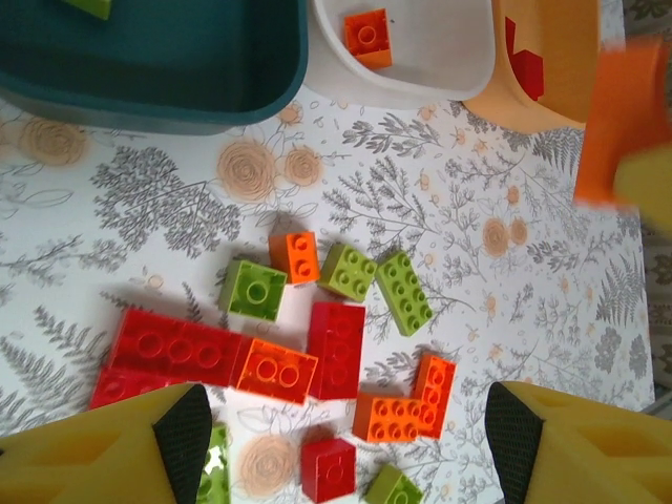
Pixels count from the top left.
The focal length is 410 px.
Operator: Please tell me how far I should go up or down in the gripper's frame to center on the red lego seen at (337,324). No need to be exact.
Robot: 9 cm down
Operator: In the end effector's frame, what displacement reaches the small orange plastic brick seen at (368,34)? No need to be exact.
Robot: 2 cm to the right, then 9 cm up, then 28 cm forward
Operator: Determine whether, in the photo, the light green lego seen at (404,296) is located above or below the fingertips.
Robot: above
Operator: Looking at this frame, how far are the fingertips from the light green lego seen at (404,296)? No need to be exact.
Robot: approximately 24 cm
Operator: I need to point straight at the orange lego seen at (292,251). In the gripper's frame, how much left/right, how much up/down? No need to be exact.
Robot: 3 cm to the left, then 4 cm down
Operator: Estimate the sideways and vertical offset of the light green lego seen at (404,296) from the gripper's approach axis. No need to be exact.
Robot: 5 cm to the right, then 10 cm down
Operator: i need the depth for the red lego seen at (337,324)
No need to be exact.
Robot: approximately 28 cm
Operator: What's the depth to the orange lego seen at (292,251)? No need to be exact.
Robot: approximately 25 cm
